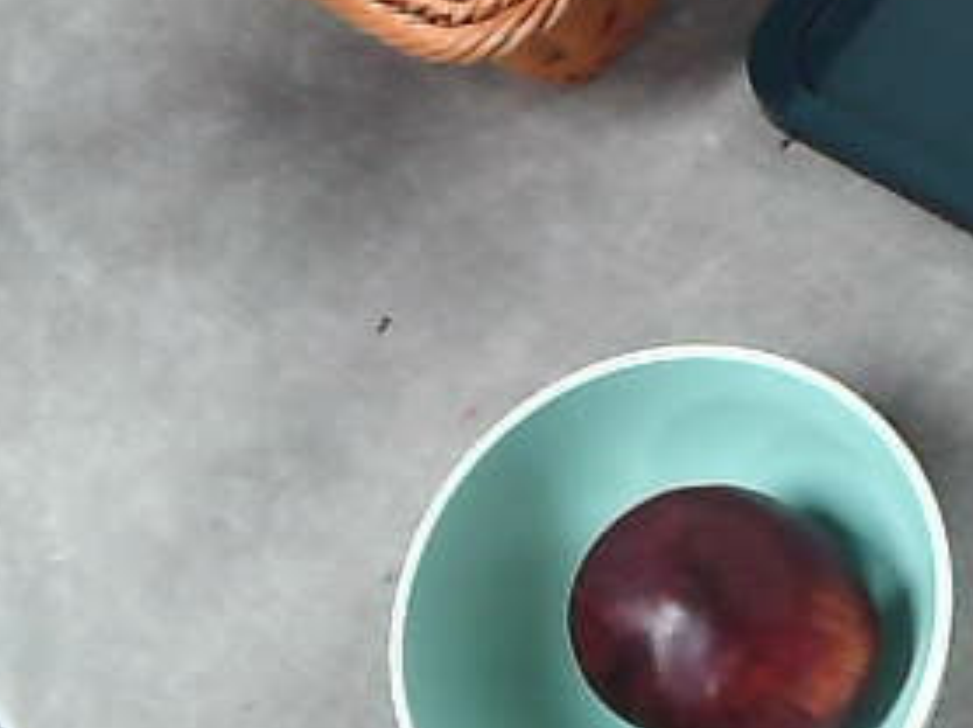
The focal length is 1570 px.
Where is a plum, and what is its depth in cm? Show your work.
Location: (722, 624)
Edge pixels: (601, 540), (860, 720)
Apparent size = √((860 - 601)² + (720 - 540)²) = 315 px
Physical size ≈ 6.5 cm
Depth = focal length × physical size / apparent size = 1570 × 6.5 / 315 = 32.4 cm
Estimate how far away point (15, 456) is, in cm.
47.2
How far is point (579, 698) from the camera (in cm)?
35.8
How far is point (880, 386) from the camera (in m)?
0.38
